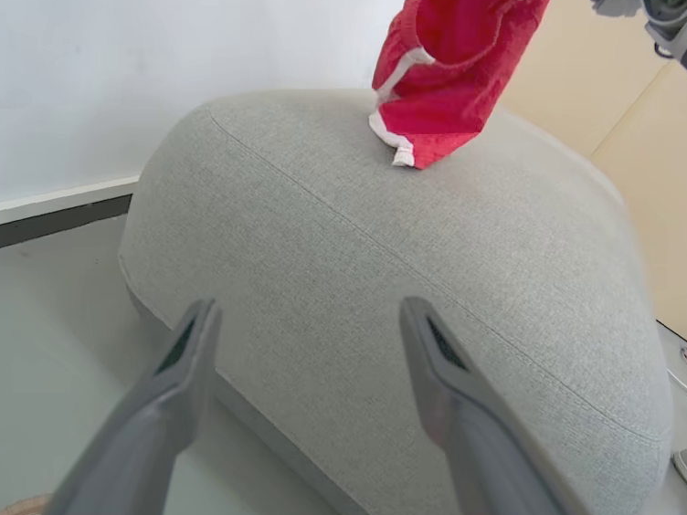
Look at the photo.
(1) Could you check if the seat at [353, 294] is closer to the camera than 300 millimetres? Return a boolean.
Solution: False
(2) Could you estimate how far the spot at pixel [75, 151] is from the camera?
Solution: That's 590 millimetres.
(3) Camera-wise, the spot at pixel [595, 305] or the spot at pixel [567, 209], which is closer?
Solution: The spot at pixel [595, 305] is closer.
(4) Guess how far the spot at pixel [153, 257] is from the lens.
Solution: The spot at pixel [153, 257] sits about 460 millimetres away.
(5) Tell me whether the spot at pixel [333, 57] is closer to the camera than the spot at pixel [282, 362]. Return a boolean.
Solution: False
(6) How far into the scene is the spot at pixel [39, 389], counting from the camera?
Solution: The depth is 458 millimetres.
